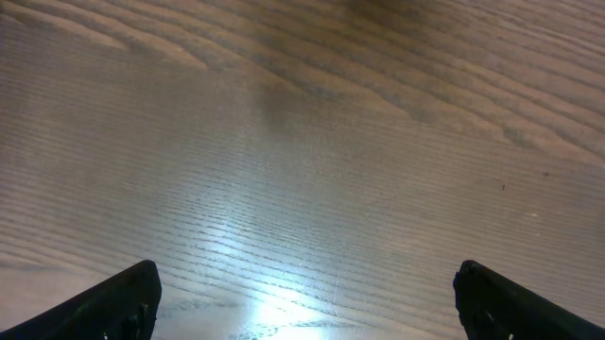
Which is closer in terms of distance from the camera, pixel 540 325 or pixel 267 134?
pixel 540 325

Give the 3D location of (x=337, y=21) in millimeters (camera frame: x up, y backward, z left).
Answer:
(114, -232, -24)

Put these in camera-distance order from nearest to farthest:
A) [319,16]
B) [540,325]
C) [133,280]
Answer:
[540,325] → [133,280] → [319,16]

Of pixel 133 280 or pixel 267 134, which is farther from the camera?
pixel 267 134

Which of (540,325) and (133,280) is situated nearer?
(540,325)

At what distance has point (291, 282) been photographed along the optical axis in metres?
0.257

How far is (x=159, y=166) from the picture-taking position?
240 mm

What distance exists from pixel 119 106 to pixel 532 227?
352mm

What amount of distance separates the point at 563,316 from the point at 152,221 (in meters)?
0.254

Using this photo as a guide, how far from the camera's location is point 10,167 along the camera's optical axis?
23.6 centimetres

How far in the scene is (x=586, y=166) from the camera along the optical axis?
0.835 feet

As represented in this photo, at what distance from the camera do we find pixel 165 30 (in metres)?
0.228

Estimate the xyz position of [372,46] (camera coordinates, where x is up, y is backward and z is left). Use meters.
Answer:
(0.096, -0.235, -0.052)

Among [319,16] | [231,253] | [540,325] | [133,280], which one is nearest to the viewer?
[540,325]

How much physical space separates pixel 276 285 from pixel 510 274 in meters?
0.203

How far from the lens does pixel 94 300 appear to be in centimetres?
6.8

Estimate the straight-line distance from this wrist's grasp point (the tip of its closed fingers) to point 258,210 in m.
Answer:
0.157

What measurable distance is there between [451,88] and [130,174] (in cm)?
26.2

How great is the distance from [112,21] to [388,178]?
0.242m

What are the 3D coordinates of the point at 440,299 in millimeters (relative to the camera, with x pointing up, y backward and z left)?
(-112, -265, -118)

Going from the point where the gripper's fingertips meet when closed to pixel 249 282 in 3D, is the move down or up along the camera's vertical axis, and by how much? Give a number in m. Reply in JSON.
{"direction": "down", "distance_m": 0.060}

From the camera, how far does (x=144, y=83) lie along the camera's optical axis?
0.761ft

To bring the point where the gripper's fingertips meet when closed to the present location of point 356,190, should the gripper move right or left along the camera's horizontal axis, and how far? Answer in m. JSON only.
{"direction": "right", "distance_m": 0.043}

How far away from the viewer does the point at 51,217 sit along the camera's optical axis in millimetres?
242

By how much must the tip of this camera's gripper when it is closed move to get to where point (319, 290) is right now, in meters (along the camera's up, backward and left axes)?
(-0.067, -0.164, -0.013)

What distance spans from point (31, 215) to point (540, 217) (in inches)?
16.46

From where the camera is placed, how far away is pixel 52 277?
248 millimetres
